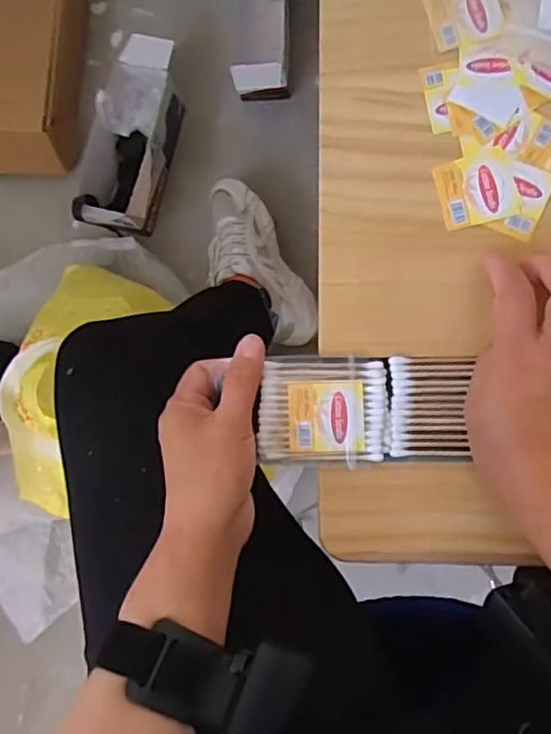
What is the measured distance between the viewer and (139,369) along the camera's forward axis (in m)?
0.509

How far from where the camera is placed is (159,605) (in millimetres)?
283

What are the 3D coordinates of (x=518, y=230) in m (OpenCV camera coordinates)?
(0.144, -0.081, 0.349)

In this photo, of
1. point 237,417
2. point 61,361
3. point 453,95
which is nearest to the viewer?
point 237,417

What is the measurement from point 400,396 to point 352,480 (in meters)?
0.058

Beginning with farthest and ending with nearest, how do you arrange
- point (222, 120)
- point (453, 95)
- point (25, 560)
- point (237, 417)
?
1. point (222, 120)
2. point (25, 560)
3. point (453, 95)
4. point (237, 417)

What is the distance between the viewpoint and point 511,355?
0.308 metres

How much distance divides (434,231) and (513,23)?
0.433ft

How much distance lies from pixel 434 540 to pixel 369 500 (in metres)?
0.043

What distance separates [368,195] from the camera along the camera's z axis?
1.181ft

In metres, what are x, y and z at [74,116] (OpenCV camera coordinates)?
(-0.319, -0.397, 0.934)

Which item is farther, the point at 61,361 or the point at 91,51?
the point at 91,51

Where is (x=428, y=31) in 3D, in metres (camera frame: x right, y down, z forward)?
(0.095, -0.208, 0.365)

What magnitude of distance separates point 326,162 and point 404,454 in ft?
0.601

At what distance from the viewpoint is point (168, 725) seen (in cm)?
26.6

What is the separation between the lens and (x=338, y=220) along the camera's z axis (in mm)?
359

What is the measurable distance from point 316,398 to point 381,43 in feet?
0.743

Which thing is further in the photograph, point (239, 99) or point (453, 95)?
point (239, 99)

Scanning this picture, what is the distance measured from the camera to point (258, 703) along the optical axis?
0.926 feet

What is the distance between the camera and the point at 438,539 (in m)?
0.342

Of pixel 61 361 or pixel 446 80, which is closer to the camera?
pixel 446 80

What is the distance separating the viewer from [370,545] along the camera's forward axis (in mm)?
345

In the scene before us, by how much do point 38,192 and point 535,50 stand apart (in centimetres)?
86.9
